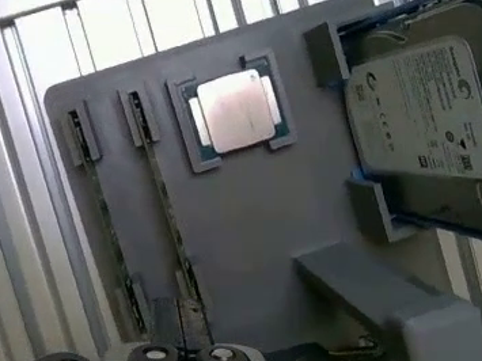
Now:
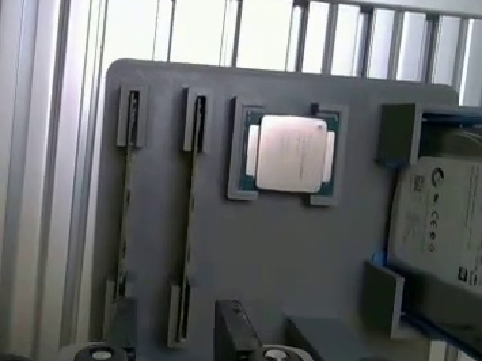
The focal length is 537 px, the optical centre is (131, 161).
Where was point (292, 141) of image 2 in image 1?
[232, 99]
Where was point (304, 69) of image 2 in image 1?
[221, 29]
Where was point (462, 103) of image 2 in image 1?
[377, 2]
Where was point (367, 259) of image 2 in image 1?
[347, 178]
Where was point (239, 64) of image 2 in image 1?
[160, 48]
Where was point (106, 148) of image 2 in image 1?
[70, 171]
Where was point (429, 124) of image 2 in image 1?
[348, 35]
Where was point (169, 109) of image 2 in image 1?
[112, 114]
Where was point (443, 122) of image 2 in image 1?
[359, 29]
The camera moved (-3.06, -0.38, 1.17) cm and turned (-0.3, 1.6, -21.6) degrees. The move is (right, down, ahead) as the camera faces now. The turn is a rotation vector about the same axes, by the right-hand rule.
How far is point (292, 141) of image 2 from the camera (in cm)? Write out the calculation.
Same point in image 1: (232, 99)
Lens distortion: small
Corrected for the turn = (232, 99) rotated by (0.3, -1.6, 21.6) degrees = (233, 135)
Disparity in x = 233 − 292 = -59 px
Pixels from centre = 233 − 131 = 102 px
Depth = (focal length × move right − pixels from centre × move ahead) / disparity = (537 × (-3.06) − 102 × 1.17) / (-59) = (-1643.22 − 119.34) / (-59) = -1762.56 / (-59) = 29.9 cm
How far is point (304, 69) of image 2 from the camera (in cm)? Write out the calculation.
Same point in image 1: (221, 29)
Lens distortion: small
Corrected for the turn = (221, 29) rotated by (0.3, -1.6, 21.6) degrees = (249, 66)
Disparity in x = 249 − 304 = -55 px
Pixels from centre = 249 − 131 = 118 px
Depth = (focal length × move right − pixels from centre × move ahead) / disparity = (537 × (-3.06) − 118 × 1.17) / (-55) = (-1643.22 − 138.06) / (-55) = -1781.28 / (-55) = 32.4 cm
